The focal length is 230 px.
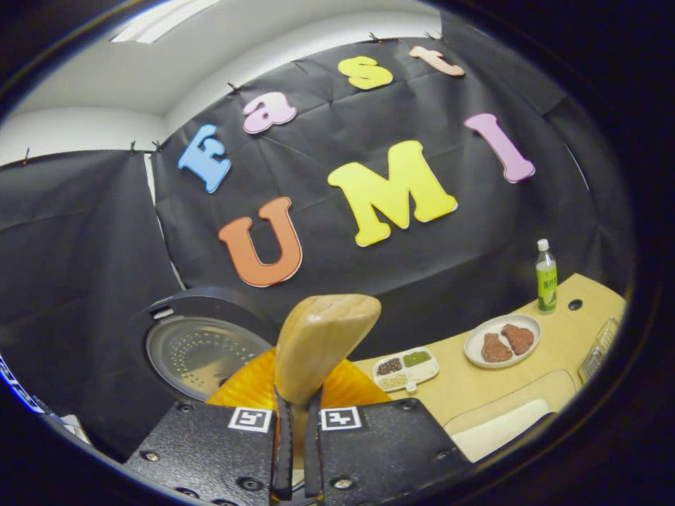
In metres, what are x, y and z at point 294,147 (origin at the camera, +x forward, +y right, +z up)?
(0.697, -0.133, 0.418)

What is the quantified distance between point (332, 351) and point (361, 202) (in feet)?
2.14

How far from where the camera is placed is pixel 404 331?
0.67 m

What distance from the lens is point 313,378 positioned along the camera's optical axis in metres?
0.08

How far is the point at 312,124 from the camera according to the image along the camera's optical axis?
2.214ft

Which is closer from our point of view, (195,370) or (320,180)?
(195,370)

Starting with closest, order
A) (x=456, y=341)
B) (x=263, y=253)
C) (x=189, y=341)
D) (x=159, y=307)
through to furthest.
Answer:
(x=159, y=307) → (x=189, y=341) → (x=456, y=341) → (x=263, y=253)

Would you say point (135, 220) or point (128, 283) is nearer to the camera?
point (128, 283)

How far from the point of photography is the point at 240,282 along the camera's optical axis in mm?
734

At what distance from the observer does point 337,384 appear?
3.41 inches

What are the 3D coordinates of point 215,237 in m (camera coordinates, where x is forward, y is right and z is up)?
(0.747, -0.449, 0.067)

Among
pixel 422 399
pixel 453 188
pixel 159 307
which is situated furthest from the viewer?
pixel 453 188

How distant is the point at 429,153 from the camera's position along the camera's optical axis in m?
0.63

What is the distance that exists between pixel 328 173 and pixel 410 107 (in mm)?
439

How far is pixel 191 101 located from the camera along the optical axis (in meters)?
1.25

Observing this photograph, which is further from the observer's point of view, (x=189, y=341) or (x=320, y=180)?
(x=320, y=180)

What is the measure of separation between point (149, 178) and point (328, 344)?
3.947 ft

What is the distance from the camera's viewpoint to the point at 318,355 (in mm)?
74

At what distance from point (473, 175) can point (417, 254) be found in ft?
1.18

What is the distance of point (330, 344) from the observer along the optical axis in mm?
74

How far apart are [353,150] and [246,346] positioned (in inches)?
27.62

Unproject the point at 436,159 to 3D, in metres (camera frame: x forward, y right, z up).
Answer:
(0.624, 0.338, 0.339)

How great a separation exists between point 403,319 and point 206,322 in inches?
24.46
